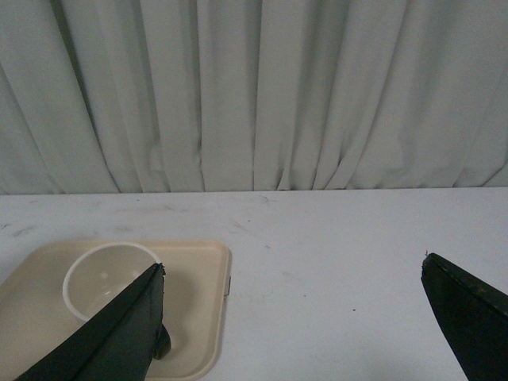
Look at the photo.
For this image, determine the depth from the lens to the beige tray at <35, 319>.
approx. 38.7 cm
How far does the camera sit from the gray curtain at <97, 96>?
approx. 53.5 cm
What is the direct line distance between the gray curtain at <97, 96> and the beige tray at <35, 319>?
approx. 35.4 cm
